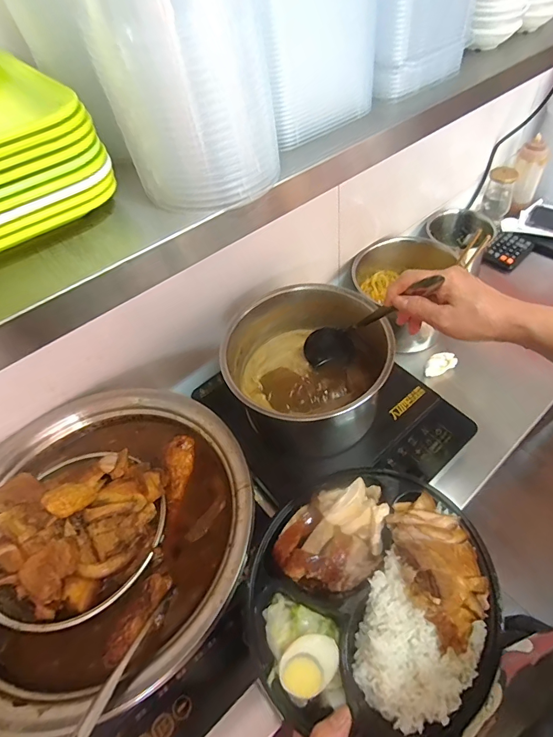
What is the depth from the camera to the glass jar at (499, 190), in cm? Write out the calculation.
Edges: (506, 165), (491, 220)
Real size across the view: about 13.2 cm
Apparent size = sqrt((506 - 491)^2 + (220 - 165)^2) = 57 px
Focal length: about 410 px
Depth = focal length * real size / apparent size = 410 * 13.2 / 57 = 94.9 cm
